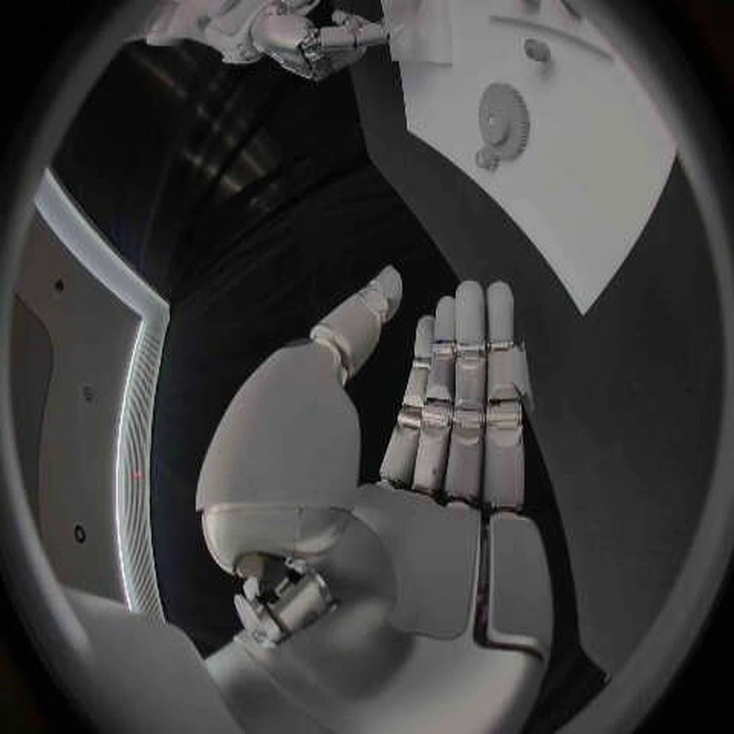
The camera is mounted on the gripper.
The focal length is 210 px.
point (314, 147) depth (from camera): 101.5 centimetres
measured depth of point (282, 220): 126.3 centimetres
point (236, 272)/point (280, 323) farther from lens: point (236, 272)
Euclidean point (282, 220)–point (280, 323): 75.3 centimetres
point (254, 214) depth from viewpoint: 122.2 centimetres
